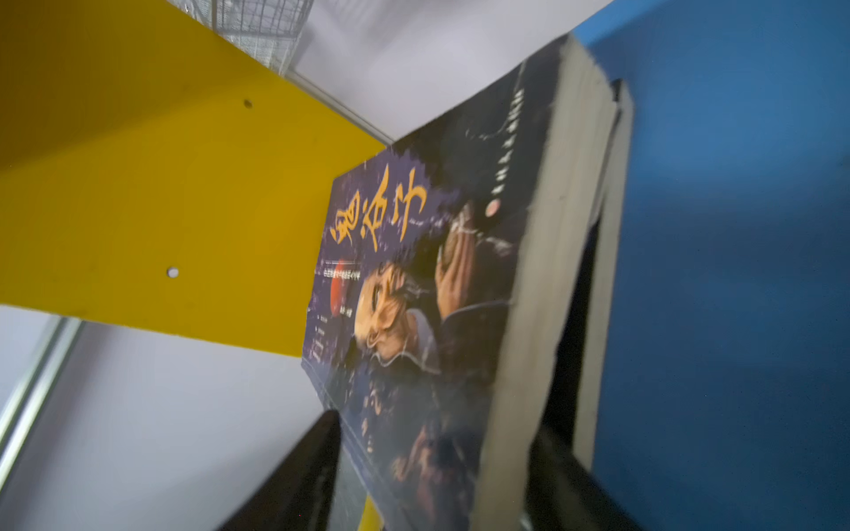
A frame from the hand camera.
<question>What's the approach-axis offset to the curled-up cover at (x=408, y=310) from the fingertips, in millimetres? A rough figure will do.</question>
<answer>29 millimetres.</answer>
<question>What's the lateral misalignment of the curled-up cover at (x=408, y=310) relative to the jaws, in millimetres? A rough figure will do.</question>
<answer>Left: 6 millimetres.</answer>
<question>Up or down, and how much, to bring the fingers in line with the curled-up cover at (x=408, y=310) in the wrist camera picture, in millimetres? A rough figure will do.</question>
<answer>Up: 21 millimetres.</answer>
